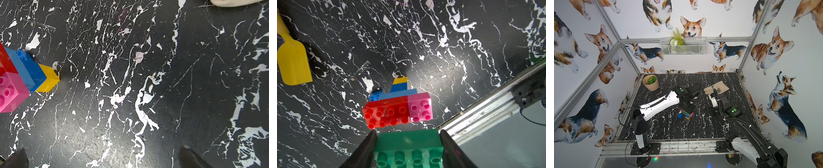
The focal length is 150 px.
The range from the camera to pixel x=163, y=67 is 25.3cm.
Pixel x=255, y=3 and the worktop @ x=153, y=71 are 16.6cm apart.
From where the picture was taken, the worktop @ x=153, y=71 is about 25.4cm away.
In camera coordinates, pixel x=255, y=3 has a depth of 24.5cm.
